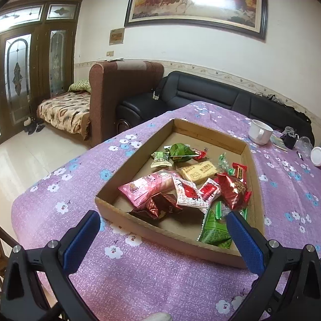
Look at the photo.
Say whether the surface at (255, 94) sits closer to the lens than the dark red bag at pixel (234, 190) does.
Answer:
no
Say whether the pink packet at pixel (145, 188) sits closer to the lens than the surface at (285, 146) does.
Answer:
yes
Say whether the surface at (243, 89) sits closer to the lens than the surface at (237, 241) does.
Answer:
no
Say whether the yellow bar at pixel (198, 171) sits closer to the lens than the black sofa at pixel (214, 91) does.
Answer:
yes
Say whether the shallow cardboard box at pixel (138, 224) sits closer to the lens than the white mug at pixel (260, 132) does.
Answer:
yes
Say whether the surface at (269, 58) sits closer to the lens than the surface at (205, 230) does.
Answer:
no
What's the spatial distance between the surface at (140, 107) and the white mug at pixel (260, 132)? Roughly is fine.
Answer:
1.07 m
